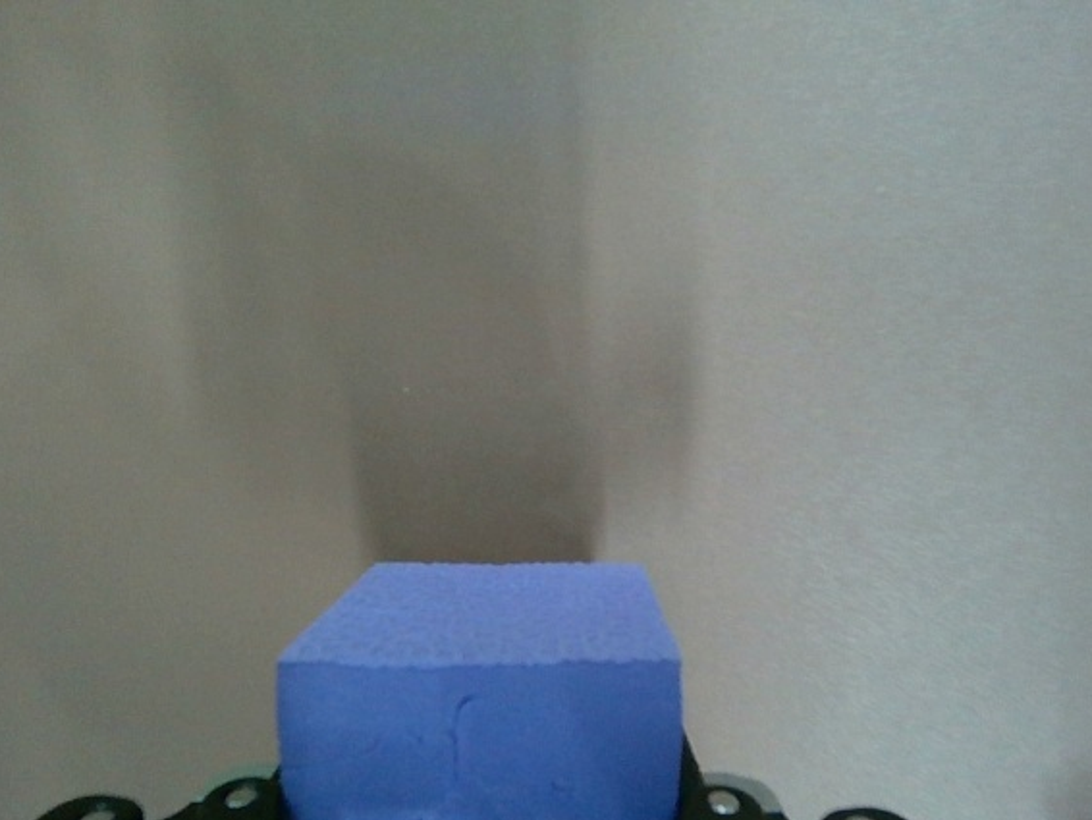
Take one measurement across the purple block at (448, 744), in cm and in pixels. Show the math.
Actual size ≈ 5.9 cm
Edges: (280, 744), (680, 744)
Size in pixels = 680 - 280 = 400 px
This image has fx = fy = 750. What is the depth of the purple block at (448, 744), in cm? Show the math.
Distance from the camera = focal length * actual size / size in pixels = 750 * 5.9 / 400 = 11.1 cm
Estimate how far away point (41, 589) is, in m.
0.268
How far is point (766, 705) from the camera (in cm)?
22.2
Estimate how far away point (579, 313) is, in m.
0.210
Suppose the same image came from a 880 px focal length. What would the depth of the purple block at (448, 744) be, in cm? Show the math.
Distance from the camera = focal length * actual size / size in pixels = 880 * 5.9 / 400 = 13.0 cm
